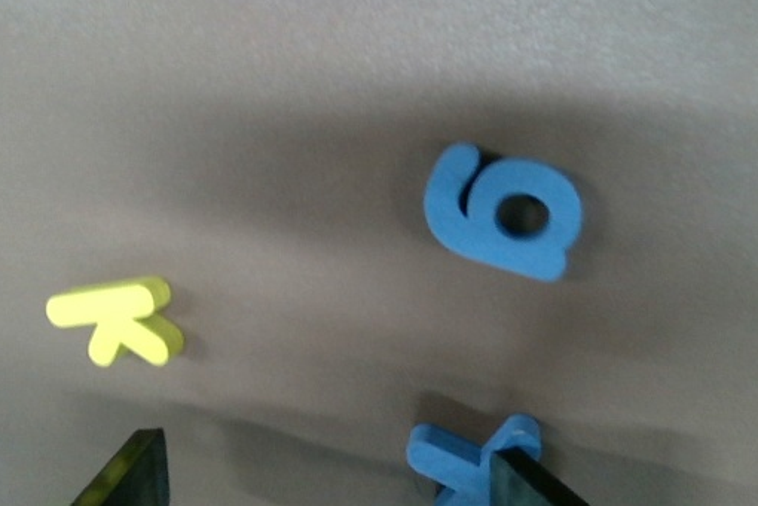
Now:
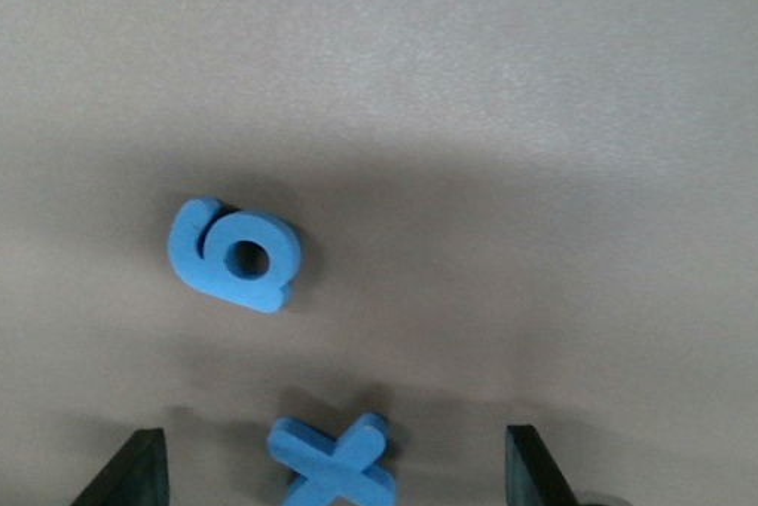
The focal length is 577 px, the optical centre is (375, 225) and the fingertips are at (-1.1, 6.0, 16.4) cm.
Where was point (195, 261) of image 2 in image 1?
[457, 219]
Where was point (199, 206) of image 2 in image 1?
[464, 153]
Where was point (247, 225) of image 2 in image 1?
[522, 175]
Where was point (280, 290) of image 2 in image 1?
[562, 253]
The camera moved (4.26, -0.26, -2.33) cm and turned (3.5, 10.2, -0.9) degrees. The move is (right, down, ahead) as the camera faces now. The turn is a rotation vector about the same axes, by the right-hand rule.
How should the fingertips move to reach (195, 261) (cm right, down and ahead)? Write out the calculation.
Match in image 1: (457, 219)
Lens distortion: small
With the camera's turn undone = (457, 219) rotated by (-3.5, -10.2, 0.9) degrees = (354, 255)
Shift in x = 354 - 195 = 159 px
Pixels from centre = 354 - 375 = -21 px
Depth = (focal length * move right - pixels from centre * move ahead) / shift = (577 * 4.26 - (-21) * (-2.33)) / 159 = (2458.02 - 48.93) / 159 = 2409.09 / 159 = 15.2 cm
Right of the camera = (x - centre x) * depth / focal length = (195 - 375) * 15.2 / 577 = -4.7 cm
Down from the camera = (y - centre y) * depth / focal length = (261 - 225) * 15.2 / 577 = 0.9 cm
Offset = (right, down, depth) - fingertips = (-4.7, 0.9, 15.2) - (-1.1, 6.0, 16.4) = (-3.6, -5.1, -1.2) cm
Would the fingertips close on that exact spot? no
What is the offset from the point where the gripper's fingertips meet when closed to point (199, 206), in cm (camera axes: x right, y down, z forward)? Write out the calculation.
Match in image 1: (464, 153)
Lens distortion: small
With the camera's turn undone = (464, 153) rotated by (-3.5, -10.2, 0.9) degrees = (361, 190)
Shift in x = 361 - 199 = 162 px
Pixels from centre = 361 - 375 = -14 px
Depth = (focal length * move right - pixels from centre * move ahead) / shift = (577 * 4.26 - (-14) * (-2.33)) / 162 = (2458.02 - 32.62) / 162 = 2425.4 / 162 = 15.0 cm
Right of the camera = (x - centre x) * depth / focal length = (199 - 375) * 15.0 / 577 = -4.6 cm
Down from the camera = (y - centre y) * depth / focal length = (206 - 225) * 15.0 / 577 = -0.5 cm
Offset = (right, down, depth) - fingertips = (-4.6, -0.5, 15.0) - (-1.1, 6.0, 16.4) = (-3.5, -6.5, -1.4) cm
Would the fingertips close on that exact spot? no
